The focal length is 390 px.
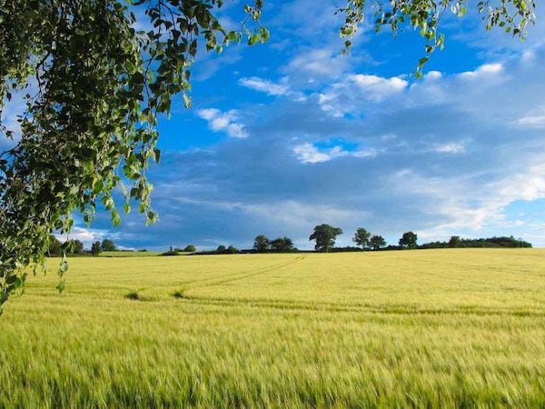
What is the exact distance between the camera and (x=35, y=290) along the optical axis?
19820 millimetres

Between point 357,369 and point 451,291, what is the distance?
15874 millimetres

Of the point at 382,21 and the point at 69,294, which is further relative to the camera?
the point at 69,294

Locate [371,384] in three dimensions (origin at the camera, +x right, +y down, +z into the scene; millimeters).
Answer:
(1085, 1981, 4329)

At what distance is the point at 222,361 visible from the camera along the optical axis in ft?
17.5

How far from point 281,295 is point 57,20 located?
14362 millimetres

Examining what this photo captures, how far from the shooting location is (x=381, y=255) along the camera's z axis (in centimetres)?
7507

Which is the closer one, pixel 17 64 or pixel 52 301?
pixel 17 64

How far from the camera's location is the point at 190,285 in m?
22.5

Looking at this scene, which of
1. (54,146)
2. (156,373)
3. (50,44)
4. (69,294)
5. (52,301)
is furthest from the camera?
(69,294)

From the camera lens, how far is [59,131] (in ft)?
10.3

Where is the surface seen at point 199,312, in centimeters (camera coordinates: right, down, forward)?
(-238, 350, 1255)

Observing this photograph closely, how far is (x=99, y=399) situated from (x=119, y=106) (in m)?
3.25

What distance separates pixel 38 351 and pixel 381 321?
8.16 m

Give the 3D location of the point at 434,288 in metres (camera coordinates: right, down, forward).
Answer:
(8.08, 4.20, 19.68)

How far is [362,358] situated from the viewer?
19.1ft

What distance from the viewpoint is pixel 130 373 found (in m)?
5.01

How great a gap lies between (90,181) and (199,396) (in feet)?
9.04

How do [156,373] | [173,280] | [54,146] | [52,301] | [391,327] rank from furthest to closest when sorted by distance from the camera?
[173,280] → [52,301] → [391,327] → [156,373] → [54,146]

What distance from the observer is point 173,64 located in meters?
2.57

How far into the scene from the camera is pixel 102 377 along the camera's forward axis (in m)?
4.80

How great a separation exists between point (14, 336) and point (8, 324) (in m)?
2.49

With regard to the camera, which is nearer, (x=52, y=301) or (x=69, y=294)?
(x=52, y=301)
